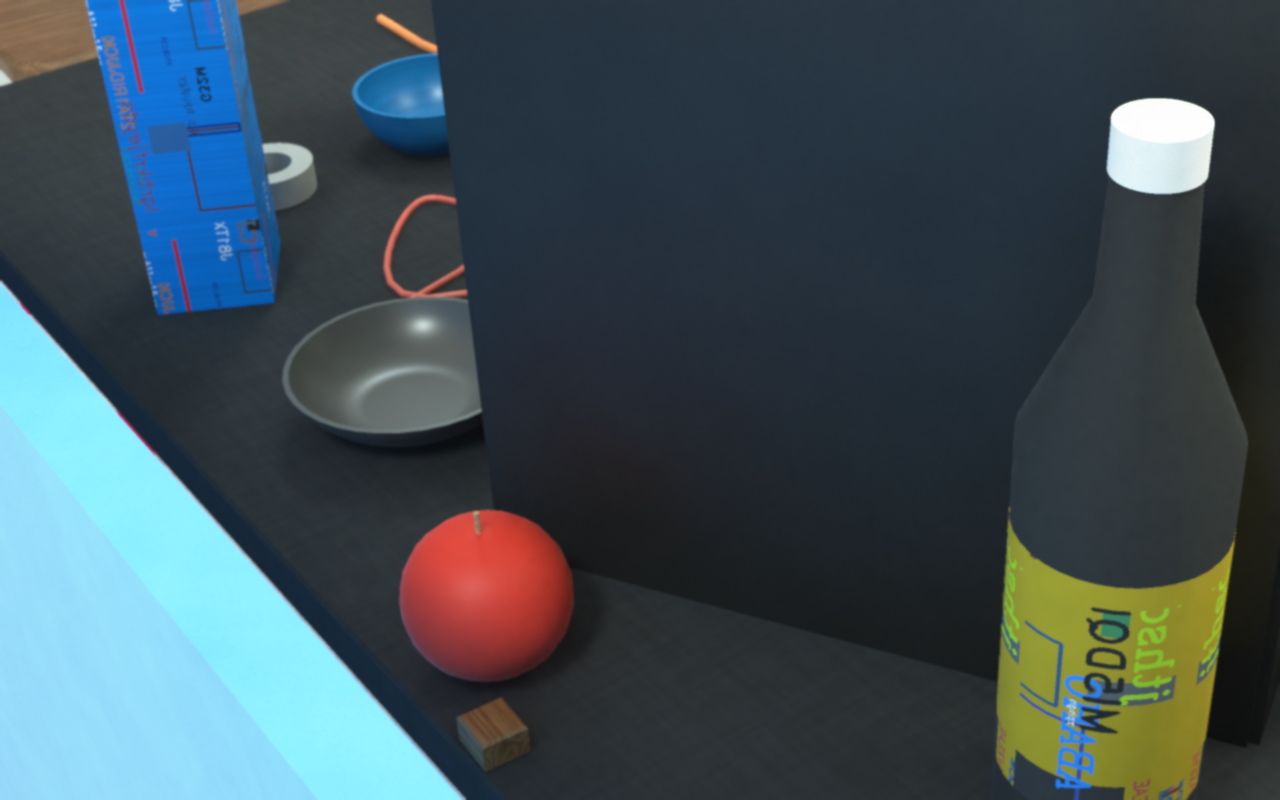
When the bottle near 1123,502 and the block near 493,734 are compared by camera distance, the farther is the block.
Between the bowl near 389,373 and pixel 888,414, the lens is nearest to pixel 888,414.
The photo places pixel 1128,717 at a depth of 66 centimeters.
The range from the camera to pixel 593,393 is 83 centimeters.
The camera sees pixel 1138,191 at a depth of 58 centimeters.
